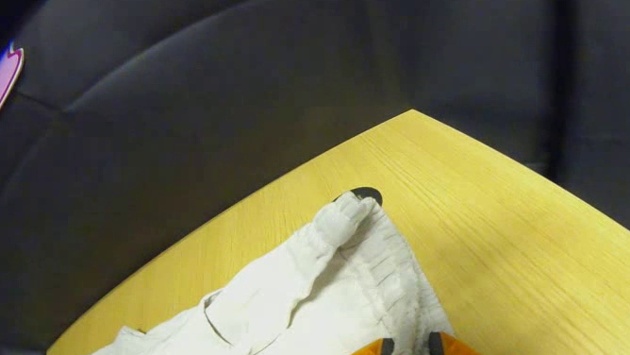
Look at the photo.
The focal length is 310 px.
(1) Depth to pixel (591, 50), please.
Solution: 217mm.
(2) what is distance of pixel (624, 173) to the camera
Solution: 243mm.
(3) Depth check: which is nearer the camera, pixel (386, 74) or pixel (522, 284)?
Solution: Pixel (522, 284).
